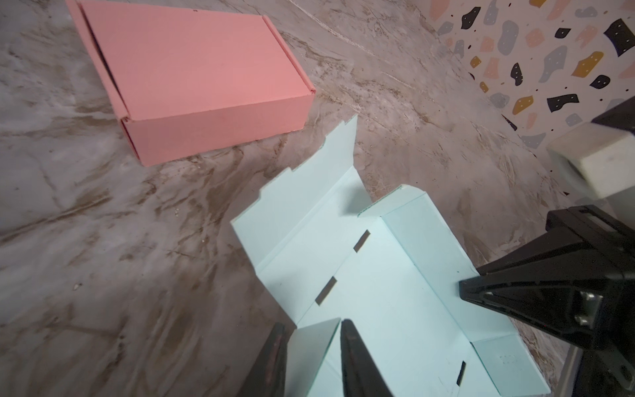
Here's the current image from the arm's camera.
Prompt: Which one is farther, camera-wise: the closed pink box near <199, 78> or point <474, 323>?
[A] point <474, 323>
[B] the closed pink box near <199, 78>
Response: [A] point <474, 323>

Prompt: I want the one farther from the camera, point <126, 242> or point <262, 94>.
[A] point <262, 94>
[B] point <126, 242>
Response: [A] point <262, 94>

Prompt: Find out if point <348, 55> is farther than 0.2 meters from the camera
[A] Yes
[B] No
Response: [A] Yes

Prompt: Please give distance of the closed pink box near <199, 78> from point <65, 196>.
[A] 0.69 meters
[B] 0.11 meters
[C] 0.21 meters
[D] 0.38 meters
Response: [B] 0.11 meters

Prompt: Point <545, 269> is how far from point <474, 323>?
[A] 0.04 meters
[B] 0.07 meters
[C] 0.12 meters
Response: [B] 0.07 meters

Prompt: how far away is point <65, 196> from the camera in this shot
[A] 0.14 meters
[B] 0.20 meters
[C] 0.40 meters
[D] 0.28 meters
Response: [A] 0.14 meters

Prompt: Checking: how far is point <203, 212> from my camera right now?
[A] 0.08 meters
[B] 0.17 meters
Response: [B] 0.17 meters

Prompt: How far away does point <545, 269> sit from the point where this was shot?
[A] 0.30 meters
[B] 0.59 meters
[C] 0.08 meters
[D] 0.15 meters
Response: [D] 0.15 meters

